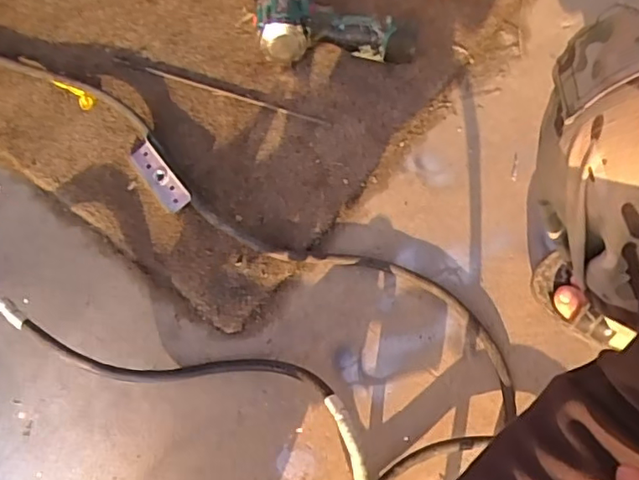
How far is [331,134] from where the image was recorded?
68.1 centimetres

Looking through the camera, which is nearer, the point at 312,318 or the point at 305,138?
the point at 312,318

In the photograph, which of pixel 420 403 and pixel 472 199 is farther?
pixel 472 199

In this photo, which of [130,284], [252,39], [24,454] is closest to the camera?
[24,454]

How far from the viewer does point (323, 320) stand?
0.583 metres

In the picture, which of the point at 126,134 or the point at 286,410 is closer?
the point at 286,410

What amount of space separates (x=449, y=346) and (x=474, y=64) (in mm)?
389

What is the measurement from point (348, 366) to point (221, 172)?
263mm

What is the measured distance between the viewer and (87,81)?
69.0 cm

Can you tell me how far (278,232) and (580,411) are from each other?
39.0 centimetres

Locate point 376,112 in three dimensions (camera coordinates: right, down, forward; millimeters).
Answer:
(71, -157, 692)

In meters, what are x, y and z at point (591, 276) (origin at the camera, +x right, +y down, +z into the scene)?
(0.145, 0.019, 0.298)

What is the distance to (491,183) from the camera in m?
0.663

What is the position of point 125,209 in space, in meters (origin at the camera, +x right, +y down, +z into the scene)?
(-0.214, -0.034, 0.616)

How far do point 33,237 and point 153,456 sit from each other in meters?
0.272

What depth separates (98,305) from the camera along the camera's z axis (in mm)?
580

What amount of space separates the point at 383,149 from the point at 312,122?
93 millimetres

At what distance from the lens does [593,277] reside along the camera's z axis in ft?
0.976

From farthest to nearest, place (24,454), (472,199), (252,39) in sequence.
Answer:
(252,39), (472,199), (24,454)

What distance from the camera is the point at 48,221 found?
0.614m

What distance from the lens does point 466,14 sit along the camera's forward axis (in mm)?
776

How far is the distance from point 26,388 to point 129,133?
11.96 inches

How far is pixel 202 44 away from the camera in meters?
0.730
